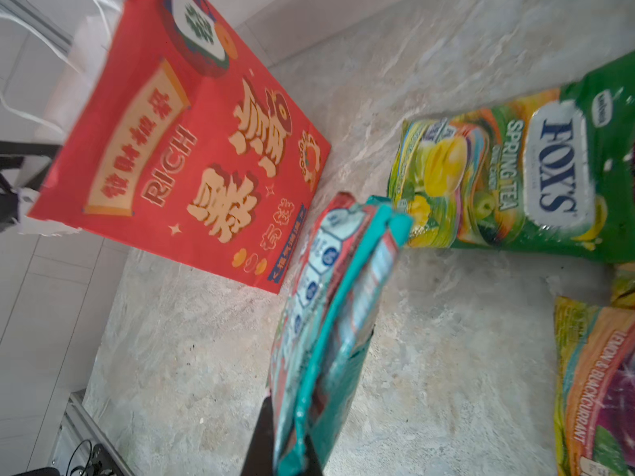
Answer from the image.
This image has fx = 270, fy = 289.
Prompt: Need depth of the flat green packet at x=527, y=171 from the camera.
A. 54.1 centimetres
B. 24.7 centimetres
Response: B

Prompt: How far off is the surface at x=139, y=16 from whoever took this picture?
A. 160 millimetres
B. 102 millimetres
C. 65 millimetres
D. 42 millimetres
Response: A

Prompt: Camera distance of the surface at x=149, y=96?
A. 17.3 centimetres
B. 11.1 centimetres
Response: A

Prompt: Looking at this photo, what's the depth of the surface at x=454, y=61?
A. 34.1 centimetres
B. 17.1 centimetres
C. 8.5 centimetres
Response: A

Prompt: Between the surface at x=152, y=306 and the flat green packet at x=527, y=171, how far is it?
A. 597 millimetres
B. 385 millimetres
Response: A

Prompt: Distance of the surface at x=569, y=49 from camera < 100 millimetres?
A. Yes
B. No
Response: B

